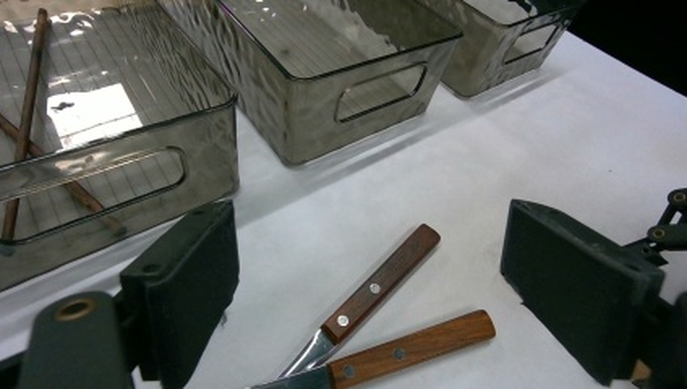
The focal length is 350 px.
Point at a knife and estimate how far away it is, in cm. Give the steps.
Location: (339, 326)
Edge pixels: (349, 296), (368, 314)
Size in the image = sqrt((368 - 349)^2 + (314 - 296)^2) = 26 px
True size ≈ 1.4 cm
Depth = focal length * true size / size in the image = 350 * 1.4 / 26 = 18.8 cm
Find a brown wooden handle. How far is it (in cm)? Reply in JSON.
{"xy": [439, 339], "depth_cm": 18.9}
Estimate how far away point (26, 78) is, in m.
0.26
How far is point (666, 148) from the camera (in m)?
0.35
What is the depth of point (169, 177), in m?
0.23
